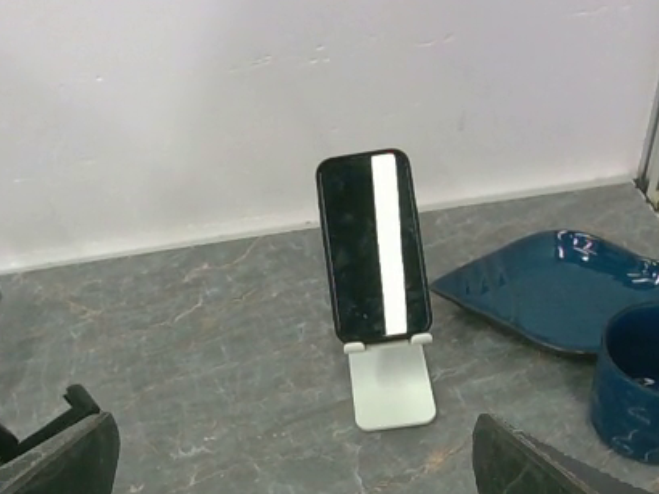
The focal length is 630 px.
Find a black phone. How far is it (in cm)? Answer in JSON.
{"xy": [365, 190], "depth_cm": 49.0}
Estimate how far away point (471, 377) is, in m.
0.54
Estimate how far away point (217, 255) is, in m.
0.73
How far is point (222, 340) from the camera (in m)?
0.62
